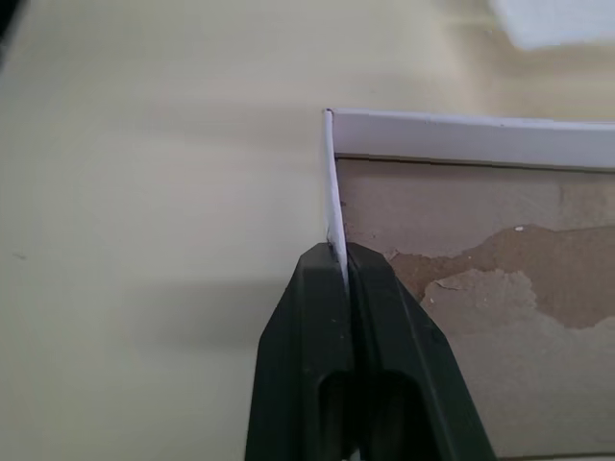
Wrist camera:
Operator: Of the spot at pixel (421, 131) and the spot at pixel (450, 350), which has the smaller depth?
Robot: the spot at pixel (450, 350)
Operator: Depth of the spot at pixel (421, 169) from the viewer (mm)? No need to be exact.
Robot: approximately 122 millimetres
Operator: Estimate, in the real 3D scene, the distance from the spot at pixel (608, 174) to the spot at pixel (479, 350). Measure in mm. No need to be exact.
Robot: approximately 85 millimetres
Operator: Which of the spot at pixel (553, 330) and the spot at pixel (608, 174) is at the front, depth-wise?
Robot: the spot at pixel (553, 330)
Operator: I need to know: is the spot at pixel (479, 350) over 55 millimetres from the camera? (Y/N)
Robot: Y
